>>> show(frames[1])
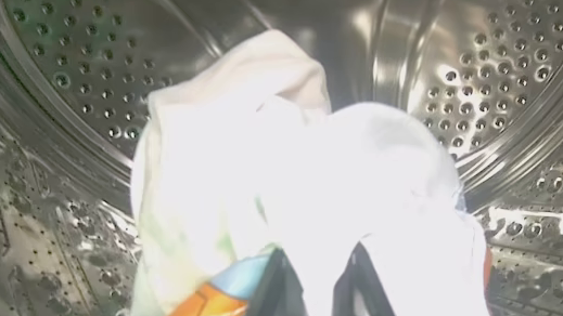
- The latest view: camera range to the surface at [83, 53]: 42.5 cm
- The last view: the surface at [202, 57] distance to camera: 42.2 cm
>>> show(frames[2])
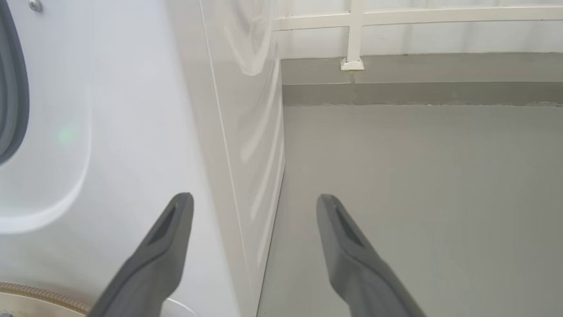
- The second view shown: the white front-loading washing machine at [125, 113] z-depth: 21.1 cm
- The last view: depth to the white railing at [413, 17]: 98.3 cm
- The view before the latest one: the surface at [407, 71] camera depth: 42.3 cm
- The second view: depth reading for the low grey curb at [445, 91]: 94.9 cm
